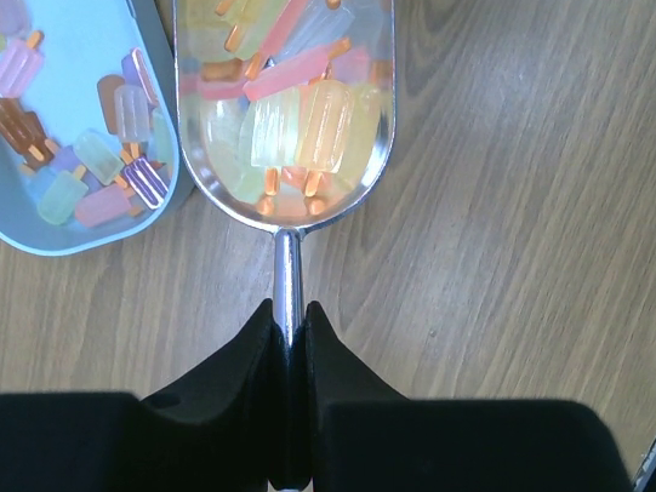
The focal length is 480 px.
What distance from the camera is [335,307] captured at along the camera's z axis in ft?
0.840

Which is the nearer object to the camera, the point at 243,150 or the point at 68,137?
the point at 243,150

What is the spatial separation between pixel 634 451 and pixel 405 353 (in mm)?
142

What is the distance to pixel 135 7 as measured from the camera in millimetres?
189

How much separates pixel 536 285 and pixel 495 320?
0.028m

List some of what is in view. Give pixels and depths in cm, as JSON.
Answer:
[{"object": "tray", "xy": [78, 44], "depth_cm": 22.6}, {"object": "scoop", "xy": [289, 270], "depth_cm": 12.4}]

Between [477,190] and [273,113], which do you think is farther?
[477,190]

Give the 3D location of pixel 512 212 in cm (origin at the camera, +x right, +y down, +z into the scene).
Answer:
(9.3, -1.7, 24.2)

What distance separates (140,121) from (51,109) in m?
0.051

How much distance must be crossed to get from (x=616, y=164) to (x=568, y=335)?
91 millimetres

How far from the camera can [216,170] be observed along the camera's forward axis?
4.86 inches

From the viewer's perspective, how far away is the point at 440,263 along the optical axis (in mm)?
249

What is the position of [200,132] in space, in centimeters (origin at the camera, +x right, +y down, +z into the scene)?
(-3.3, -3.0, 12.3)

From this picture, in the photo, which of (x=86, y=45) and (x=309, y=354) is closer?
(x=309, y=354)

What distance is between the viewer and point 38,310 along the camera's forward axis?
0.263 meters

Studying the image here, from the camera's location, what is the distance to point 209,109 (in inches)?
4.82

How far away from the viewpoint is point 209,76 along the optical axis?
121 millimetres

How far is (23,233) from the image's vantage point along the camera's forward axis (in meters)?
0.217
